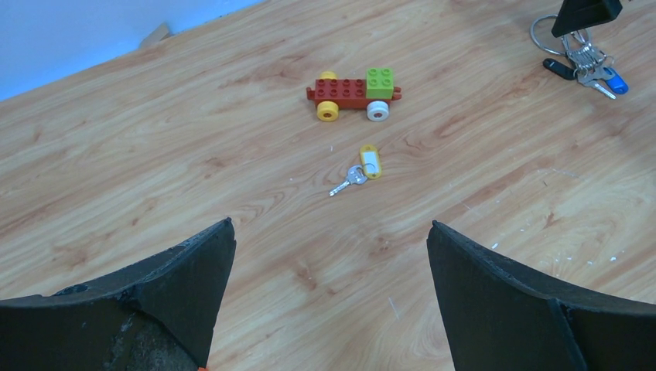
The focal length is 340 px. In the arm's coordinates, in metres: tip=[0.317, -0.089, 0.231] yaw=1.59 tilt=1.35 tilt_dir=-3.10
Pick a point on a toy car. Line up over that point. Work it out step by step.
Toy car: at (367, 94)
Going straight down, the gripper lands at: (342, 298)
Gap right in the picture ≈ 0.032 m
Gap up in the picture ≈ 0.232 m
Picture right, in the arm's axes = (cos(yaw), sin(yaw)) = (cos(1.59), sin(1.59)) = (-0.019, 1.000)
Picture up, in the arm's axes = (-sin(yaw), cos(yaw)) = (-1.000, -0.019)
Move = gap right · picture right + gap up · picture up = 0.032 · (-0.019, 1.000) + 0.232 · (-1.000, -0.019) = (-0.233, 0.028) m
Goal = tip + move = (0.317, -0.089) + (-0.233, 0.028) = (0.084, -0.061) m
Distance to move = √((-0.233)² + 0.028²) = 0.235 m
Lined up already (within 0.02 m)? 0.235 ≥ 0.02, so no
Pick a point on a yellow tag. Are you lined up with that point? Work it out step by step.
Yellow tag: at (370, 158)
Going straight down, the gripper lands at: (342, 298)
Gap right in the picture ≈ 0.034 m
Gap up in the picture ≈ 0.164 m
Picture right, in the arm's axes = (cos(yaw), sin(yaw)) = (cos(1.59), sin(1.59)) = (-0.019, 1.000)
Picture up, in the arm's axes = (-sin(yaw), cos(yaw)) = (-1.000, -0.019)
Move = gap right · picture right + gap up · picture up = 0.034 · (-0.019, 1.000) + 0.164 · (-1.000, -0.019) = (-0.165, 0.031) m
Goal = tip + move = (0.317, -0.089) + (-0.165, 0.031) = (0.152, -0.058) m
Distance to move = √((-0.165)² + 0.031²) = 0.168 m
Lined up (within 0.02 m)? 0.168 ≥ 0.02, so no
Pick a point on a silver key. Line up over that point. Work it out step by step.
Silver key: at (356, 178)
Going straight down, the gripper lands at: (342, 298)
Gap right in the picture ≈ 0.017 m
Gap up in the picture ≈ 0.138 m
Picture right, in the arm's axes = (cos(yaw), sin(yaw)) = (cos(1.59), sin(1.59)) = (-0.019, 1.000)
Picture up, in the arm's axes = (-sin(yaw), cos(yaw)) = (-1.000, -0.019)
Move = gap right · picture right + gap up · picture up = 0.017 · (-0.019, 1.000) + 0.138 · (-1.000, -0.019) = (-0.138, 0.014) m
Goal = tip + move = (0.317, -0.089) + (-0.138, 0.014) = (0.179, -0.075) m
Distance to move = √((-0.138)² + 0.014²) = 0.139 m
Lined up already (within 0.02 m)? 0.139 ≥ 0.02, so no
